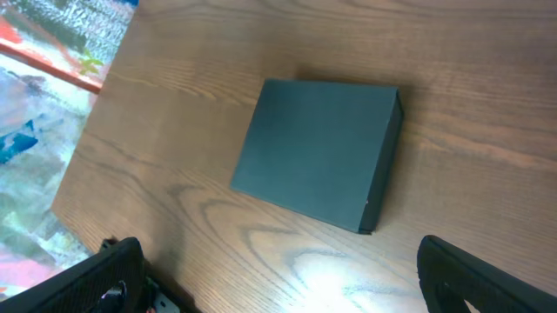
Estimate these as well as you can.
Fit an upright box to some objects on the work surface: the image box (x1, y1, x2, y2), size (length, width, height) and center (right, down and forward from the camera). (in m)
1. dark green box: [231, 79, 403, 233], [0.201, 0.179, 0.086], [0.059, -0.007, 0.416] m

